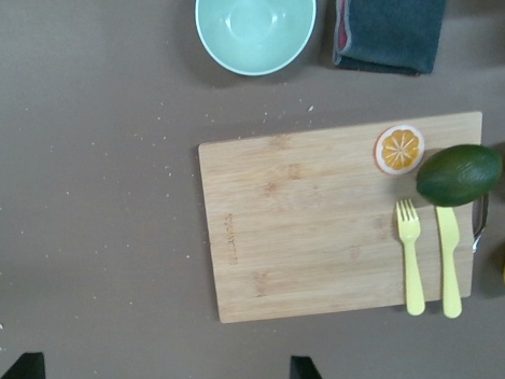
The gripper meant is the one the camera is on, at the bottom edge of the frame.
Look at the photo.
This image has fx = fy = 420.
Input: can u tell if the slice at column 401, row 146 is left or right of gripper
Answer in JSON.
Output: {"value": "right"}
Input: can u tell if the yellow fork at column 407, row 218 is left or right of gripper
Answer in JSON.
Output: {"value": "right"}
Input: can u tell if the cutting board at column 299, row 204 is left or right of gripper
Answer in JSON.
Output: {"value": "right"}
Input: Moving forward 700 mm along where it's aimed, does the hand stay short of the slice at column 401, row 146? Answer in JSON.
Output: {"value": false}
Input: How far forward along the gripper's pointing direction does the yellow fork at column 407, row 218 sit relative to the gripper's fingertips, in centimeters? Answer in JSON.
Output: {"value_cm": 33.8}
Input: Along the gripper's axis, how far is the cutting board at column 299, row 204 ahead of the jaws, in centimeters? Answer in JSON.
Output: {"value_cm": 34.8}
